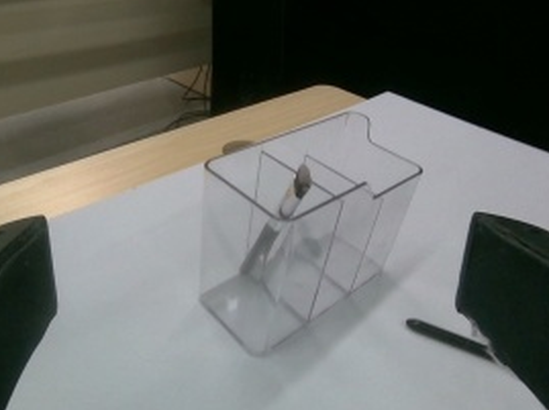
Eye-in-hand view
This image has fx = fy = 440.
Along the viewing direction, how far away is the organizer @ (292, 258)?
Approx. 21.3 centimeters.

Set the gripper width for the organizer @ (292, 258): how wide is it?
Approx. 14.6 centimeters.

